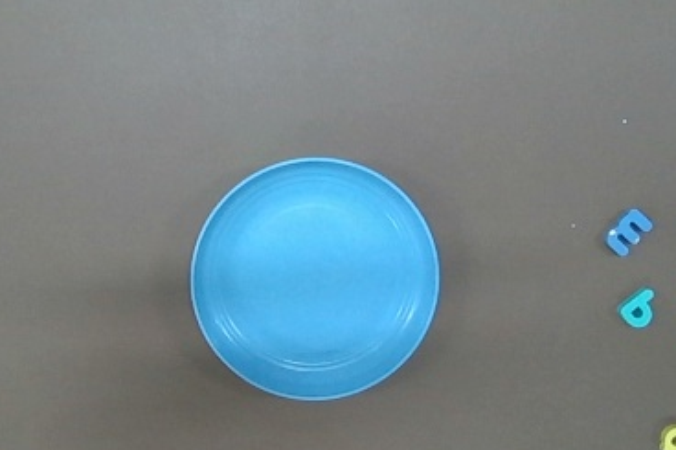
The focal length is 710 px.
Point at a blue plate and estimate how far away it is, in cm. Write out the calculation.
Pixel: (315, 265)
Edge pixels: (191, 279), (438, 279)
Size in pixels = 438 − 191 = 247 px
Real size ≈ 19.5 cm
Depth = focal length × real size / size in pixels = 710 × 19.5 / 247 = 56.1 cm
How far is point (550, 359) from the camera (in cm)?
60.0
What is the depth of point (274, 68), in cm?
56.7
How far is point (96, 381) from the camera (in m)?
0.60
